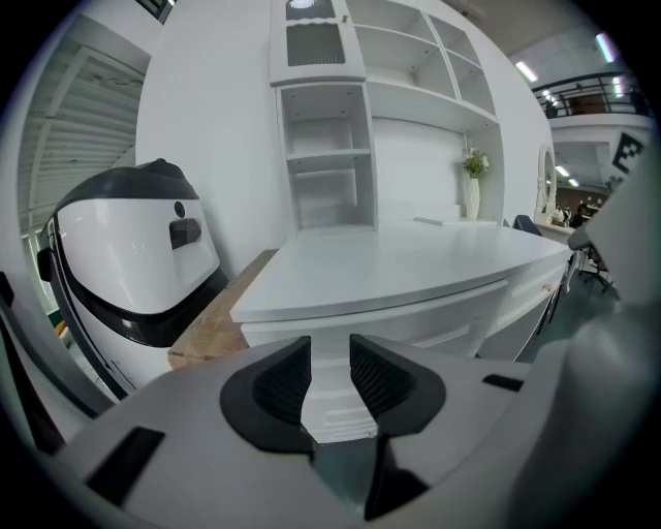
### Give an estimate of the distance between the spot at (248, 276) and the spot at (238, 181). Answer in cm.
~48.6 centimeters

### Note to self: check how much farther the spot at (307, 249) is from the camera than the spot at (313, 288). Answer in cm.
~16.3 centimeters

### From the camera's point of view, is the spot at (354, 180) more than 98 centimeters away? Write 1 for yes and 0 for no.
0

